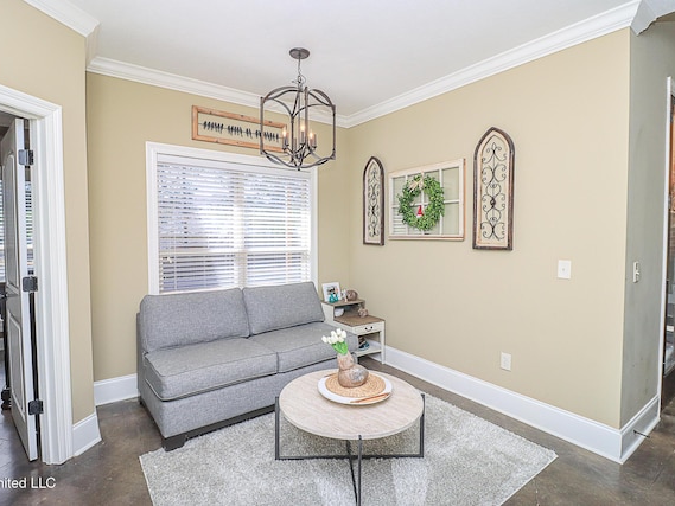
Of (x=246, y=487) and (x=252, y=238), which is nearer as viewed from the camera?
(x=246, y=487)

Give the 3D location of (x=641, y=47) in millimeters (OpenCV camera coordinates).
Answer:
(1923, -1301, 2378)

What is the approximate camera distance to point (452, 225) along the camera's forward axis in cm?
332

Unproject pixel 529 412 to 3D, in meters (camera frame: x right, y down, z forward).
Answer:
(1.42, 1.19, 2.76)

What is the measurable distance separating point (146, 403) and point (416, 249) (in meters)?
2.68

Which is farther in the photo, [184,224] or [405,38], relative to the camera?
[184,224]

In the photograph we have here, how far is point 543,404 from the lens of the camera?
2.70 m

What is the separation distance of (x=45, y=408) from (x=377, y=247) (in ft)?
10.1

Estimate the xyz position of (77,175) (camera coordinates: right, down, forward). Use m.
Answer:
(-1.66, -0.49, 2.33)

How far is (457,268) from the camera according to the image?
3270 mm

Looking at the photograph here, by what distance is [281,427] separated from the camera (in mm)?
2616

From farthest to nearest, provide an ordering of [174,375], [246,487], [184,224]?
[184,224]
[174,375]
[246,487]

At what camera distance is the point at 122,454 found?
2309mm

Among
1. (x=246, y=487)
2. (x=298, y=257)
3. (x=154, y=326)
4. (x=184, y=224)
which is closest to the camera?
(x=246, y=487)

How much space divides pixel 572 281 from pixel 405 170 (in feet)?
5.95

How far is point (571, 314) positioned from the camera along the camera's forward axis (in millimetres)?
2559

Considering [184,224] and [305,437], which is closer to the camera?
[305,437]

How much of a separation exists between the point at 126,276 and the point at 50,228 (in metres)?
1.00

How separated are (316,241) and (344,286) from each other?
27.2 inches

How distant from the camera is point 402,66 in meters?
3.04

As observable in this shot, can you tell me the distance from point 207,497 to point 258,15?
2796 millimetres

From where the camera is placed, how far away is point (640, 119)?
2377mm

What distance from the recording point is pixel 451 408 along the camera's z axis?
2.96 metres
